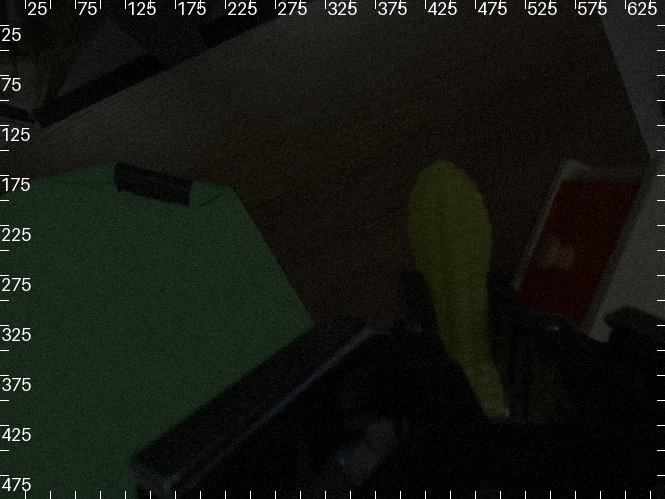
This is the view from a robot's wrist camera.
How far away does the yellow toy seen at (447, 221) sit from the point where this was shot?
Looks like 15.8 cm.

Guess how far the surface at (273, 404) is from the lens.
It's roughly 9.7 cm from the lens.

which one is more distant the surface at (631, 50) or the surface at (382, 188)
The surface at (631, 50), it's more distant.

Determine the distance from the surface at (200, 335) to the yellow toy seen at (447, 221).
Around 25.6 cm, point to point.

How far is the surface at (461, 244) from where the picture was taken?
15.6 cm.

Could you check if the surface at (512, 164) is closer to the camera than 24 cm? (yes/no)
no

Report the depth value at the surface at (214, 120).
About 35.5 cm from the camera.

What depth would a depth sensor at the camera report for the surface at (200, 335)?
The camera is 36.9 cm from the surface at (200, 335).

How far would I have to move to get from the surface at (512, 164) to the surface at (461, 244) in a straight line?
They're about 24.6 cm apart.

